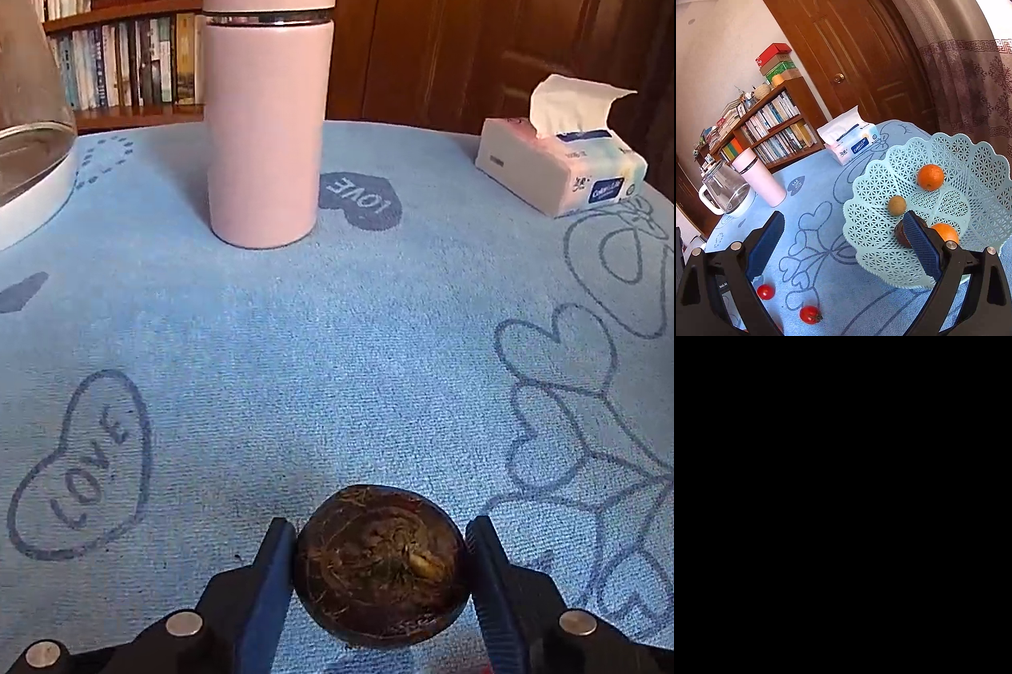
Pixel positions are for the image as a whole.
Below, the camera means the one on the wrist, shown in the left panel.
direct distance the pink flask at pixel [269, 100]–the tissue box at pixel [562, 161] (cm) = 21.3
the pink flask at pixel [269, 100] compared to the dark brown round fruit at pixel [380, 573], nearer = dark brown round fruit
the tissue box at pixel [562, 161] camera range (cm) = 30.4
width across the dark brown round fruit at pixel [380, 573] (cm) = 4.0
